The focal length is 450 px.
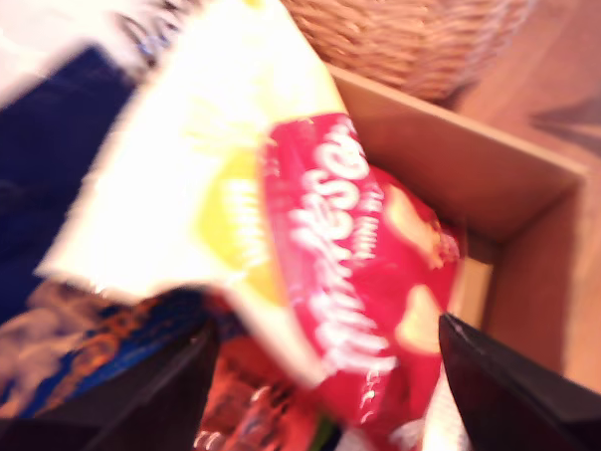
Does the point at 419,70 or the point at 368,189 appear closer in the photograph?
the point at 368,189

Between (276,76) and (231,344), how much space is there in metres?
0.095

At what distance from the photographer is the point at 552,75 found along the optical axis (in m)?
0.293

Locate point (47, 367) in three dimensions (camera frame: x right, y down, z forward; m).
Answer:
(-0.066, 0.037, 0.118)

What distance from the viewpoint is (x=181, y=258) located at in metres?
0.112

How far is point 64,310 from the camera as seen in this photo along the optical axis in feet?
0.397

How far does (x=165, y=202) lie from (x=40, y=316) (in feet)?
0.141

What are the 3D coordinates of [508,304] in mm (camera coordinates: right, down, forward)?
(92, 35, 197)

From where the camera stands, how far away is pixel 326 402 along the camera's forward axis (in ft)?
0.453

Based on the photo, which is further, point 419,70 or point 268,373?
point 419,70

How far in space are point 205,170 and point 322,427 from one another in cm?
10.3

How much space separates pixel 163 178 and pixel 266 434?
83mm

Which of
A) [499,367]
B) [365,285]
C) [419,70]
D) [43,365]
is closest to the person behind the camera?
[499,367]

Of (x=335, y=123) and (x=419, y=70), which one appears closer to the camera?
(x=335, y=123)

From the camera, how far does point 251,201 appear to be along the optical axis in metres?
0.129

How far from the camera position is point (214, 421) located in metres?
0.136

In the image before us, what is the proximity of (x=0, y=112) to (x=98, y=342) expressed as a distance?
0.207 feet

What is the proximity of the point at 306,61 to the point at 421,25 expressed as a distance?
0.192 ft

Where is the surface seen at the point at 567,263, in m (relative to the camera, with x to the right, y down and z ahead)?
(0.098, 0.014, 0.164)

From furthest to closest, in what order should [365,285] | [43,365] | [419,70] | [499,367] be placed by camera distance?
[419,70]
[365,285]
[43,365]
[499,367]

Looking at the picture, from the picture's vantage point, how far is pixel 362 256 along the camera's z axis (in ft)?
0.519

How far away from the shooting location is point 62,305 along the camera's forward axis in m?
0.120

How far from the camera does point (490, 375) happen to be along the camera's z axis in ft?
0.323
